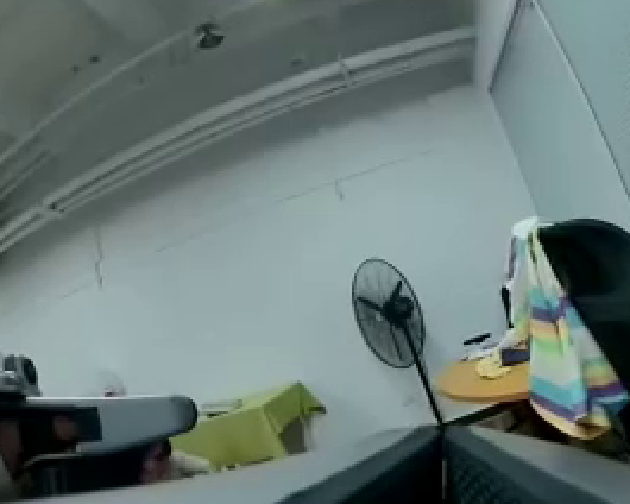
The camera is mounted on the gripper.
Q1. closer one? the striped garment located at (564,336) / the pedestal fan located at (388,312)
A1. The striped garment

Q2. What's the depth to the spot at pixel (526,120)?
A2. 182.6 cm

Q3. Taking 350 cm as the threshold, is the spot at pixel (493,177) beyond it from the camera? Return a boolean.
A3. False

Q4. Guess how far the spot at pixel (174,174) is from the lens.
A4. 341.3 cm

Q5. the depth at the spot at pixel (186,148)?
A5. 286.1 cm

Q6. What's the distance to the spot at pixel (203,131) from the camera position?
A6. 278.7 cm

